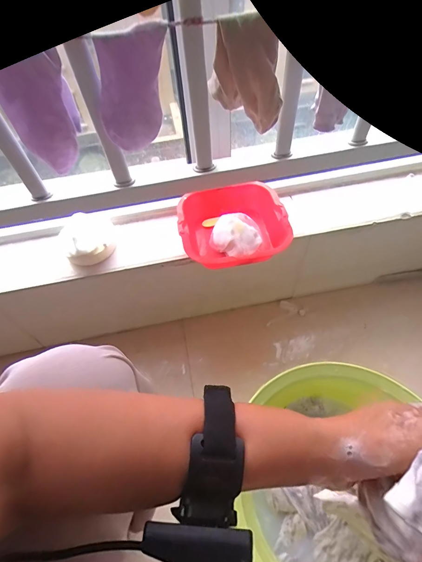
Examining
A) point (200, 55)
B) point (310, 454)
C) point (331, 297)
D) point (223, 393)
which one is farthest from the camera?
point (331, 297)

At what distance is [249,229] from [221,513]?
0.422 metres

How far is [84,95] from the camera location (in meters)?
0.374

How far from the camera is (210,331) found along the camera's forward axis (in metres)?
0.710

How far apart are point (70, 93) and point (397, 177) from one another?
63.9 centimetres

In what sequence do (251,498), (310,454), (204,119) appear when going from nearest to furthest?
(310,454) → (204,119) → (251,498)

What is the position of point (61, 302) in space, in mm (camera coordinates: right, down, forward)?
(-303, 44, 630)

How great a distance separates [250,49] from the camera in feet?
1.115

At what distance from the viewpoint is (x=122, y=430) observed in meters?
0.195

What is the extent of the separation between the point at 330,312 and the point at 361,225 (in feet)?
0.786

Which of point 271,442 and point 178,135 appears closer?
point 271,442

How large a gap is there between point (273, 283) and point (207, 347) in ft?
0.672

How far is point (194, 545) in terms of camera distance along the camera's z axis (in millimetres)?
195

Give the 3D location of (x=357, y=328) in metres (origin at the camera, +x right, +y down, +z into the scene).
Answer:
(0.349, 0.114, 0.742)

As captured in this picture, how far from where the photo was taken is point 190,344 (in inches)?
27.63

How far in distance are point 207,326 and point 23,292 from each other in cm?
37.5

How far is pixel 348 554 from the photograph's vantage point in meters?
0.458

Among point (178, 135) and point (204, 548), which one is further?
point (178, 135)

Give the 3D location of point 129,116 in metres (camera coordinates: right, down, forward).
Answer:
(-0.099, -0.200, 0.378)

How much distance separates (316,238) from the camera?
0.600 m

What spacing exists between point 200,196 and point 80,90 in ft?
0.884

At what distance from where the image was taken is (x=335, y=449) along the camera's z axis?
213 mm

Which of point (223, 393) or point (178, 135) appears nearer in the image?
point (223, 393)
